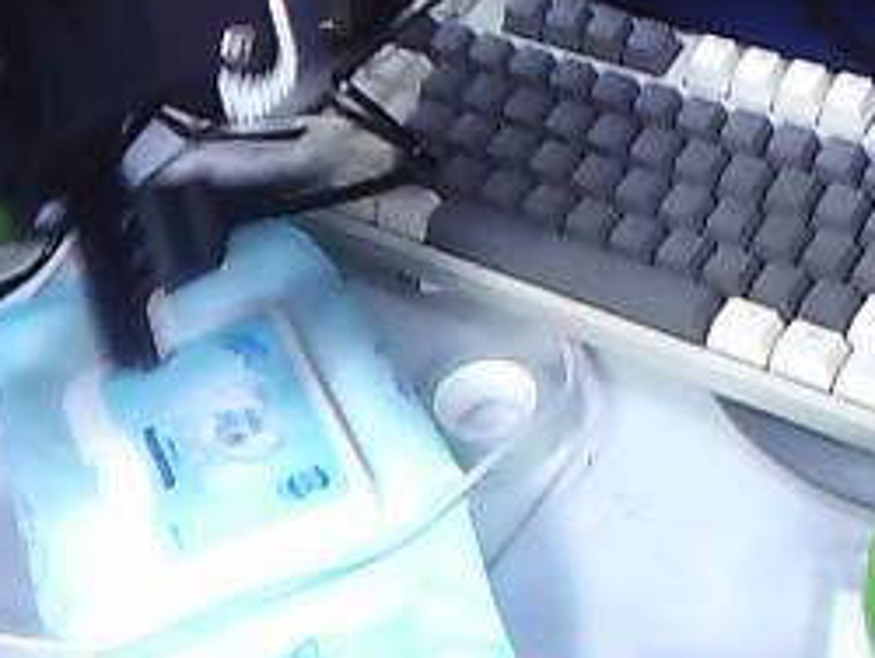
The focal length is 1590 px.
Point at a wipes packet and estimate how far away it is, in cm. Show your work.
Location: (246, 502)
Opposite edges: (37, 581), (446, 445)
Span in the image = √((446 − 37)² + (581 − 445)²) = 431 px
Real span ≈ 12.9 cm
Depth = focal length × real span ÷ span in the image = 1590 × 12.9 ÷ 431 = 47.6 cm
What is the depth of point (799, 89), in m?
0.586
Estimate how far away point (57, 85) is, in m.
0.429
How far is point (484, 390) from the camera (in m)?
0.556
